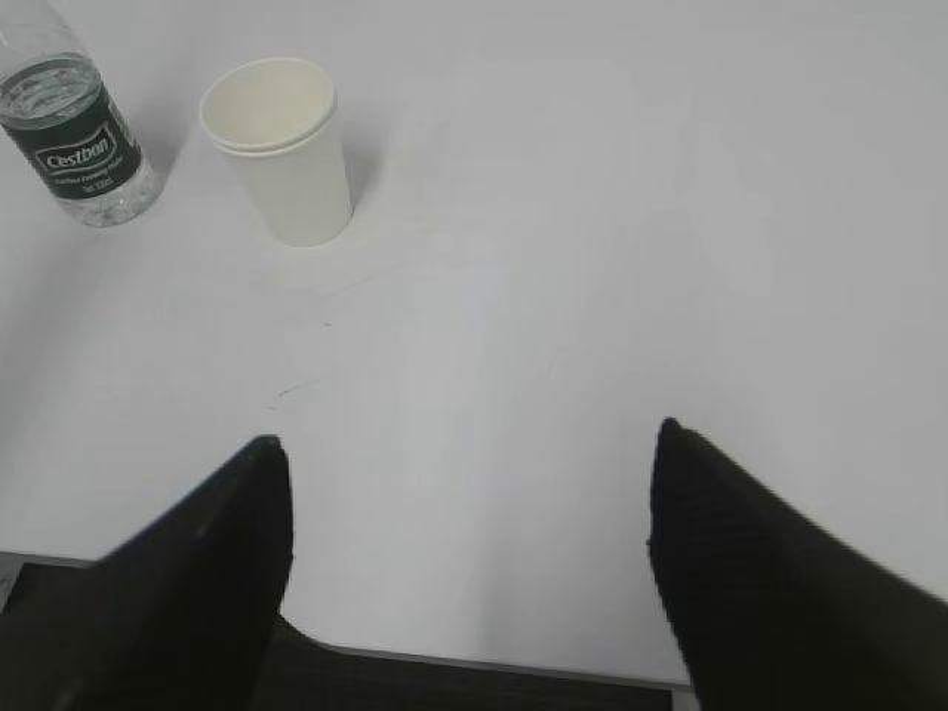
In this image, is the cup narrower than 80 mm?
Yes.
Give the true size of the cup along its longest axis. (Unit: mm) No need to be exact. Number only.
105
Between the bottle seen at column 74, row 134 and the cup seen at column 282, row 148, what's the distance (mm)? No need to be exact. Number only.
132
